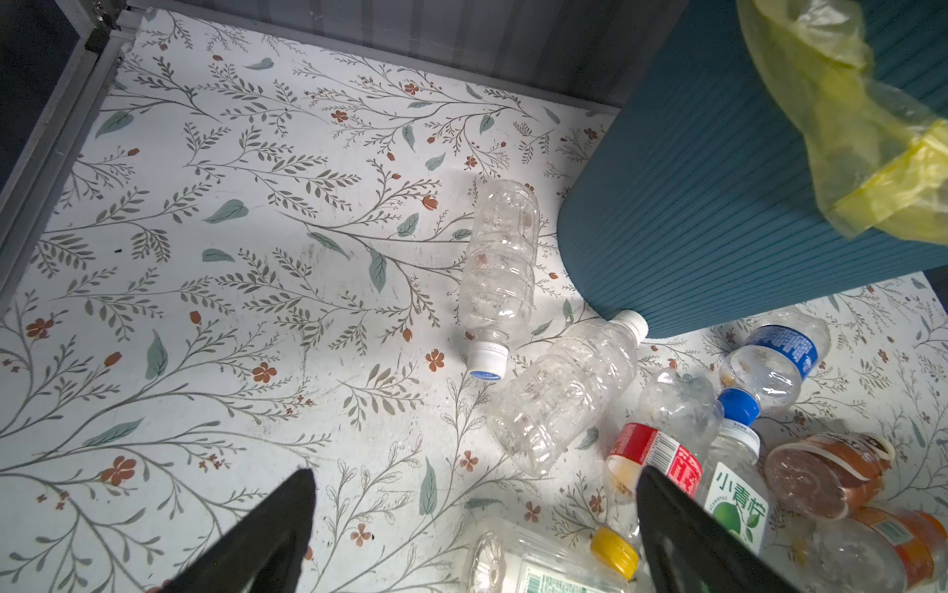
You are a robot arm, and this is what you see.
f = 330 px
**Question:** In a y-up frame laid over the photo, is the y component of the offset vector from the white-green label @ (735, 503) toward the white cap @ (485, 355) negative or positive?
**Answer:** positive

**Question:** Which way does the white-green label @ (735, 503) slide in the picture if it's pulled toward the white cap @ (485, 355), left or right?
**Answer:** left

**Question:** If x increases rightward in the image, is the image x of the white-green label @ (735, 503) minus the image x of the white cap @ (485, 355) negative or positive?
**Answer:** positive

